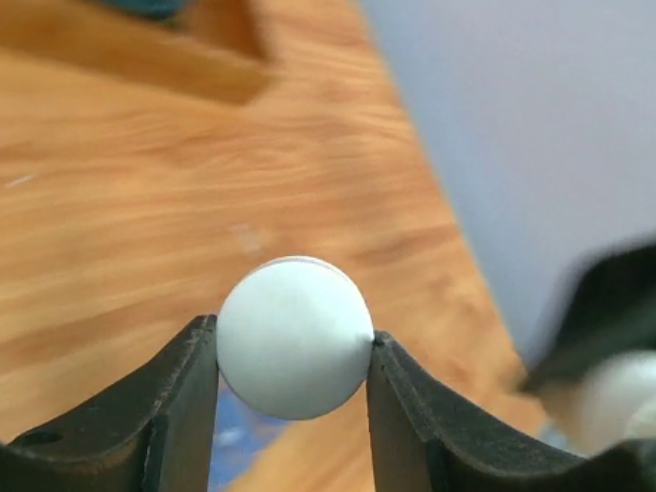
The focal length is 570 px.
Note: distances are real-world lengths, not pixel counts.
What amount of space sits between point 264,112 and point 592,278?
314 mm

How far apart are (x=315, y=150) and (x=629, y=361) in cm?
36.6

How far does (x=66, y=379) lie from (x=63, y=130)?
0.468 feet

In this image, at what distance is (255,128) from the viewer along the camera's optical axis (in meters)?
0.463

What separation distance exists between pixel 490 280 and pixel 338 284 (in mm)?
701

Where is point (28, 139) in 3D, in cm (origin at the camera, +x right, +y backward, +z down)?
(-16.1, -29.8, -5.7)

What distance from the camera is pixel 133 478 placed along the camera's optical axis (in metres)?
0.071

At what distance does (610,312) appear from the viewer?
21.7cm

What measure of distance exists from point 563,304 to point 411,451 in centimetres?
17.7

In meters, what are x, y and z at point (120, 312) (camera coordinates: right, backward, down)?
(-0.112, -0.299, 0.036)

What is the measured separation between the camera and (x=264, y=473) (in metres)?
0.331

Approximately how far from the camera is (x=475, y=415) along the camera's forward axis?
0.090 meters

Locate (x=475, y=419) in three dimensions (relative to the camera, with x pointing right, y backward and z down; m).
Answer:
(0.023, -0.087, 0.027)

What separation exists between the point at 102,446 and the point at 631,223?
0.744 m

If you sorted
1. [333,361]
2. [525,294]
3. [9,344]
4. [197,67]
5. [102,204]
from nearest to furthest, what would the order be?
[333,361]
[9,344]
[102,204]
[197,67]
[525,294]

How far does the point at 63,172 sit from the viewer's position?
1.005 feet

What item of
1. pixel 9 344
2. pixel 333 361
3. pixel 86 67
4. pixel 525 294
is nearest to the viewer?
pixel 333 361

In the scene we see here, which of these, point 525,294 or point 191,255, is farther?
point 525,294

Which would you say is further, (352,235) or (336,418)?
(352,235)

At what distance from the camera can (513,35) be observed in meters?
0.740

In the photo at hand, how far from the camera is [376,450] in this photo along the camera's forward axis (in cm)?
12.8

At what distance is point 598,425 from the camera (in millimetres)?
188

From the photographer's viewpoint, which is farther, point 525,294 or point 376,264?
point 525,294
